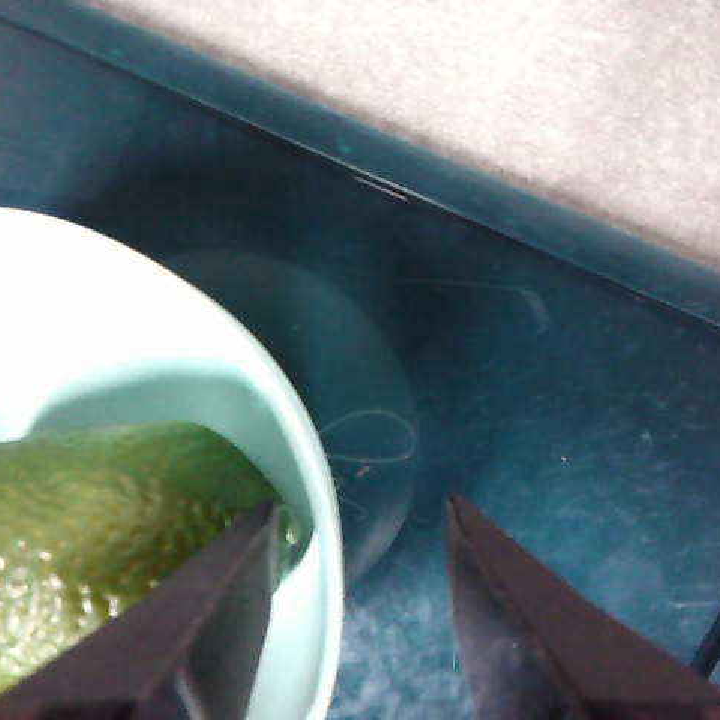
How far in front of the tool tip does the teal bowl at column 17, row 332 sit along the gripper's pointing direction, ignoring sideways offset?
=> It's 3.9 cm.
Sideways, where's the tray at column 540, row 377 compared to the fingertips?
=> Should be 4.0 cm to the right.
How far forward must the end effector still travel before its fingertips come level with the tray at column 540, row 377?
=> 3.4 cm forward.
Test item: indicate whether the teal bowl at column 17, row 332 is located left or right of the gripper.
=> Left, I think.
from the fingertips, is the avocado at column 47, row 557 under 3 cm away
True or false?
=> false
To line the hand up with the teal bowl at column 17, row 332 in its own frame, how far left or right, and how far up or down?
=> It's 7.7 cm to the left and 2.3 cm up in the gripper's frame.
